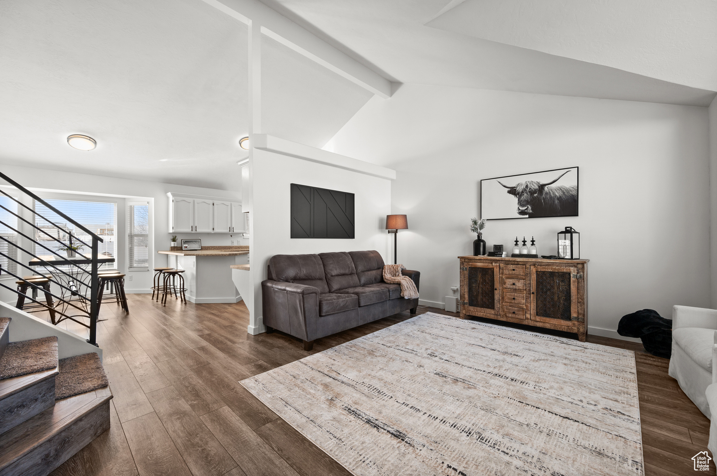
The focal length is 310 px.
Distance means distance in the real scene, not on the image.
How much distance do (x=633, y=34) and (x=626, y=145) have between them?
5.52 ft

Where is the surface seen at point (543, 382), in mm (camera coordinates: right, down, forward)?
(1505, 1174, 2504)

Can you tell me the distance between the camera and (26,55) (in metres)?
3.57

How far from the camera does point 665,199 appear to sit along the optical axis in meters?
3.43

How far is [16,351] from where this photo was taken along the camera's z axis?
202 cm

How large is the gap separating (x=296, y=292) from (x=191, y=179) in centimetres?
549

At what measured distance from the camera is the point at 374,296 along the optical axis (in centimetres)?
400

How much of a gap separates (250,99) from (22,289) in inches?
170

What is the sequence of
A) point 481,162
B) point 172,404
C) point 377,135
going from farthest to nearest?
point 377,135, point 481,162, point 172,404

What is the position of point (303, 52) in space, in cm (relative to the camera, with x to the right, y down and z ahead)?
(-79, -265, 441)

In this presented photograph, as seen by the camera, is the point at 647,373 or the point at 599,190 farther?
the point at 599,190

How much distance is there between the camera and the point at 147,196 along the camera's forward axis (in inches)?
271

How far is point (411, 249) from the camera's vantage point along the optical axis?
5.70 metres

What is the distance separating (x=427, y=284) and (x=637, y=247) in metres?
2.82

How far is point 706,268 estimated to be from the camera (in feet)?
10.6

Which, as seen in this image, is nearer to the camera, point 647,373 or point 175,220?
point 647,373

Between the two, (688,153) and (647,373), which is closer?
(647,373)

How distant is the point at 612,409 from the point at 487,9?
3.25m

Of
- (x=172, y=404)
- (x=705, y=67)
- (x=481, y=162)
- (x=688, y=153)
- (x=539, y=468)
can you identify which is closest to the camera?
(x=539, y=468)

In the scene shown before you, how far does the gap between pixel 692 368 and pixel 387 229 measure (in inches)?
156

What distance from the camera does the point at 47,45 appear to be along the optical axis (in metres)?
3.53

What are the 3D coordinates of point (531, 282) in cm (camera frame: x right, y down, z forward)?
(215, 55, 383)

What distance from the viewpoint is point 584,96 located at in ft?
12.5
